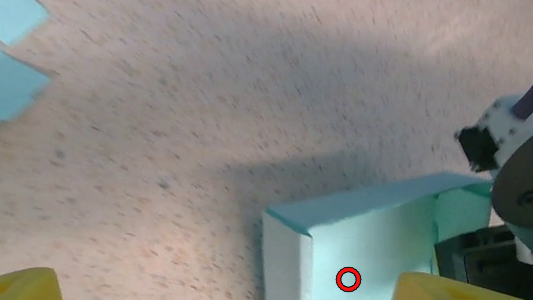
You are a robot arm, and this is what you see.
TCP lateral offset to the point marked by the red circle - right 7.7 cm
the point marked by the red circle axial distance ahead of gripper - 12.4 cm
